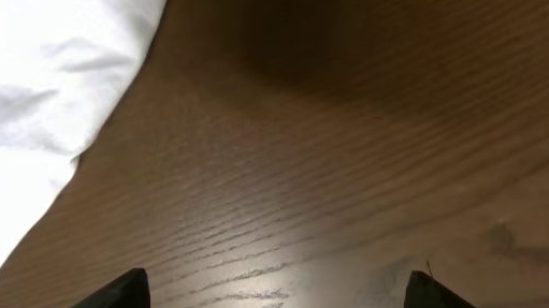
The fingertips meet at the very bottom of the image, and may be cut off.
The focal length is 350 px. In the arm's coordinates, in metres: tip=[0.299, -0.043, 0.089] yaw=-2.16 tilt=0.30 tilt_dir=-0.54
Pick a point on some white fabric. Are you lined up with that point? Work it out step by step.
White fabric: pixel (45, 38)
Spot straight below the gripper: (281, 210)
Offset right in the image ≈ -0.126 m
Offset up in the image ≈ 0.093 m
Image right, in the arm's axes = (cos(yaw), sin(yaw)) = (cos(-2.16), sin(-2.16)) = (-0.556, -0.831)
Image up, in the arm's axes = (-sin(yaw), cos(yaw)) = (0.831, -0.556)
Move = offset right × image right + offset up × image up = -0.126 × (-0.556, -0.831) + 0.093 × (0.831, -0.556) = (0.147, 0.053) m
Goal = tip + move = (0.299, -0.043) + (0.147, 0.053) = (0.446, 0.010) m
Length of the move = √(0.147² + 0.053²) = 0.156 m
Lined up (within 0.02 m)? 0.156 ≥ 0.02, so no
